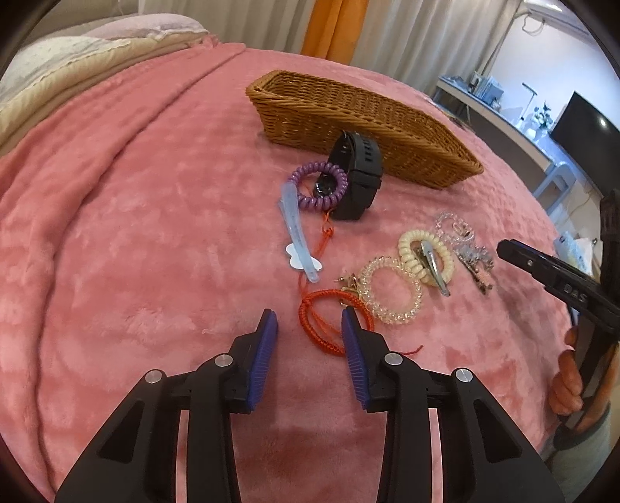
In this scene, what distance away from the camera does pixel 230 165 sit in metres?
0.20

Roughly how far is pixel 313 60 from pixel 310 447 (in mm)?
1273

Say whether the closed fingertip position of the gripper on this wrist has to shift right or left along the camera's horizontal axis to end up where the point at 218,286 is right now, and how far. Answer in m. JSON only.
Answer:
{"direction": "left", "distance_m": 0.052}

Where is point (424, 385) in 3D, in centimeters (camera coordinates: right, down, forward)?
(3.7, 4.2, 6.2)

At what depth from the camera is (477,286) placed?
180mm

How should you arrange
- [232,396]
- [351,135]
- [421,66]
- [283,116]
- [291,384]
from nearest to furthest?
[232,396] < [291,384] < [351,135] < [283,116] < [421,66]

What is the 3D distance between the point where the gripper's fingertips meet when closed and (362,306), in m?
0.03

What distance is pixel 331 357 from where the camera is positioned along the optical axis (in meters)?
0.12

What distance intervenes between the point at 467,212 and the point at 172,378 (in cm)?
33.5

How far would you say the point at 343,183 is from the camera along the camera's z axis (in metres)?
0.18

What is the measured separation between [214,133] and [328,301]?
0.726ft

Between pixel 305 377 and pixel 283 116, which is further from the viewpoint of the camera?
pixel 283 116

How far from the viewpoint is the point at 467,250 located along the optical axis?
0.20m

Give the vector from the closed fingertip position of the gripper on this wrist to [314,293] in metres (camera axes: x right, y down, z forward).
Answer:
(0.003, -0.013, 0.008)

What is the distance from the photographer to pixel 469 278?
184mm

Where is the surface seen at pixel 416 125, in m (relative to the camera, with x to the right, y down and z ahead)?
(0.181, -0.223, 0.331)

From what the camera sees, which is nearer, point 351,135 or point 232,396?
point 232,396

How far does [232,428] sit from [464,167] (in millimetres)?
302

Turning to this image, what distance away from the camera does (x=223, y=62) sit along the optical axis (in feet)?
1.68

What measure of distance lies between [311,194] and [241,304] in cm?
11.3

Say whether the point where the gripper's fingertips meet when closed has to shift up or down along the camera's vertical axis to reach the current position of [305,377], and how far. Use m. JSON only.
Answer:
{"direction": "down", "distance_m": 0.026}

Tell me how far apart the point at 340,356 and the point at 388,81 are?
133.3 centimetres

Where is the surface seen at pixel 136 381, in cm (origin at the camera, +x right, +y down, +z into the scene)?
(-8.6, 6.2, 8.2)

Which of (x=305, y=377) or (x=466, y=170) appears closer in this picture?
(x=305, y=377)

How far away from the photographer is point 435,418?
103 mm

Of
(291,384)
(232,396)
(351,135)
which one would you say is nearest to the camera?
(232,396)

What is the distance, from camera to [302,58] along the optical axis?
848 mm
